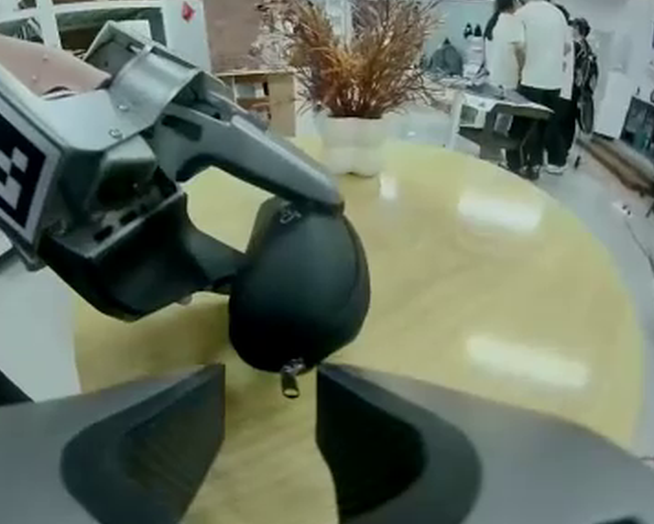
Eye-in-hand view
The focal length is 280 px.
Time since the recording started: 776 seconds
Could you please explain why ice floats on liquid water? Ice floats because it is less dense than liquid water.
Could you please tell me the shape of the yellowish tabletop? Round
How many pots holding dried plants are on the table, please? One pot
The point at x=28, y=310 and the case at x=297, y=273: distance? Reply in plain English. My estimate is 165.4 cm.
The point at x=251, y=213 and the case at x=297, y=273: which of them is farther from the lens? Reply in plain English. That would be the point at x=251, y=213.
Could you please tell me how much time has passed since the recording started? 776 seconds
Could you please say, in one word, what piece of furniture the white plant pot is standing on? Table
